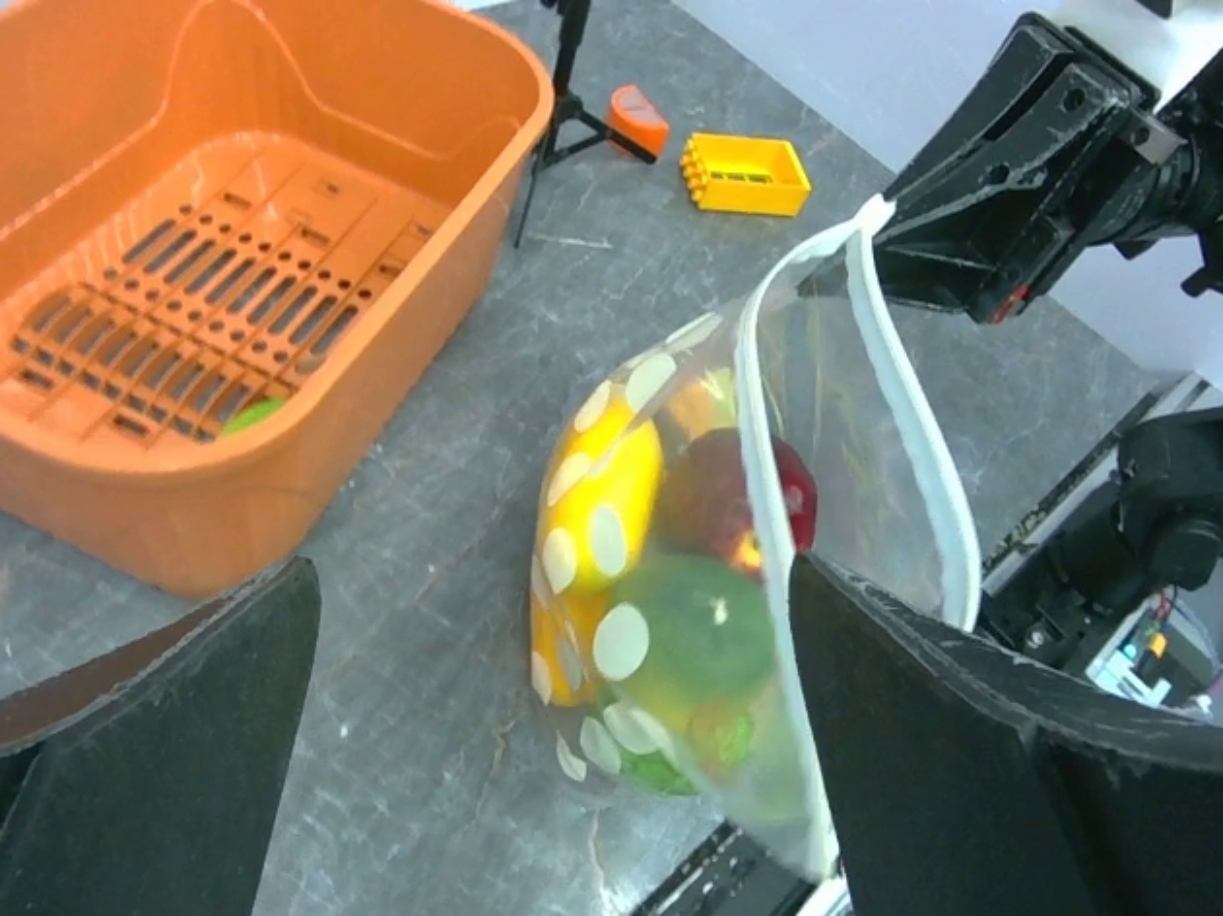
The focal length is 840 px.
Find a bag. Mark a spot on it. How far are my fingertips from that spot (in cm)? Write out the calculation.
Where the fingertips would meet: at (551, 574), depth ≈ 14.9 cm
Bag: at (808, 464), depth ≈ 36.7 cm
Forward = object depth − fingertip depth = 36.7 − 14.9 = 21.8 cm
Right of the fingertips ≈ 11.0 cm
Down from the fingertips ≈ -2.0 cm
Distance = √(forward² + right² + down²) = √(21.8² + 11.0² + (-2.0)²) = 24.5 cm
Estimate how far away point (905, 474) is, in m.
0.294
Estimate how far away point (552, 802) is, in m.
0.436
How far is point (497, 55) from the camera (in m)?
0.521
